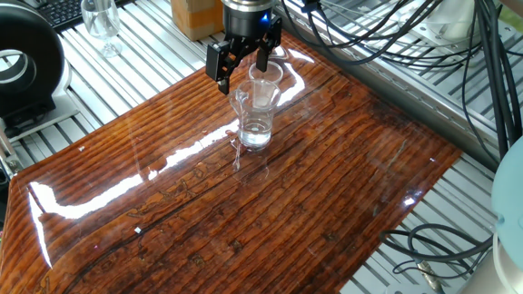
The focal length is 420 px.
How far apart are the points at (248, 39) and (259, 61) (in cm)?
9.2
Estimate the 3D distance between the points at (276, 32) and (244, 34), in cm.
9.7
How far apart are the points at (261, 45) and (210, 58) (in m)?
0.093
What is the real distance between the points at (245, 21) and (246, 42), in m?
0.051
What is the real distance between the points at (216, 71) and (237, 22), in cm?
8.3
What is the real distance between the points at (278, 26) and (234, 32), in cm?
10.2
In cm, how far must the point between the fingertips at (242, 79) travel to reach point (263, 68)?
4.4
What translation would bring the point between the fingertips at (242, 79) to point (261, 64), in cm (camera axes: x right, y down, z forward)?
3.4, -2.8, 0.8
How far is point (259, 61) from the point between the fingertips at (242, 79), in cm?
4.6
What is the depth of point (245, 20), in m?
0.614
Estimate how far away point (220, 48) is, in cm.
63.5
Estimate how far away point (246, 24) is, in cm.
61.9
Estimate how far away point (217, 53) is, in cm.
64.1
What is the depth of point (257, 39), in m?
0.673
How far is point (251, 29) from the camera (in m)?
0.626
